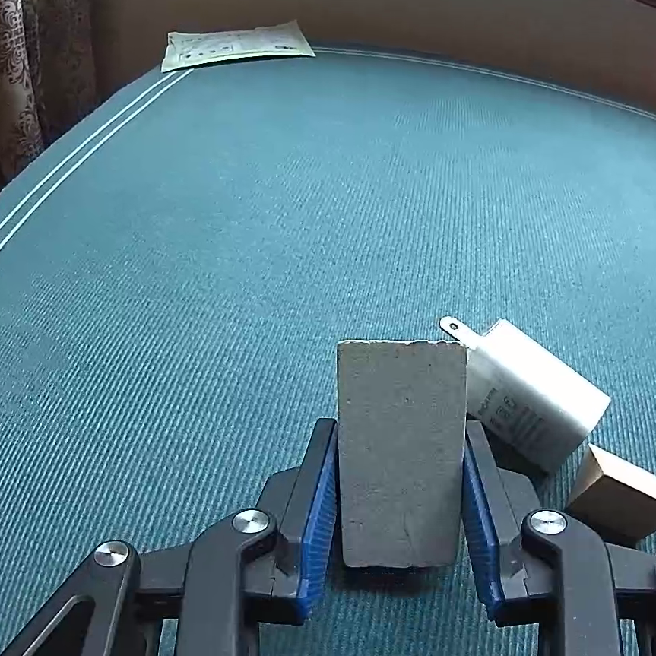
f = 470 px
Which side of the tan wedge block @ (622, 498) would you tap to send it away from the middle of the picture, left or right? left
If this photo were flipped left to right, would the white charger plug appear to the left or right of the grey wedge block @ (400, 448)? left
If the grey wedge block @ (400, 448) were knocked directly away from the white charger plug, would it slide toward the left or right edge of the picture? left
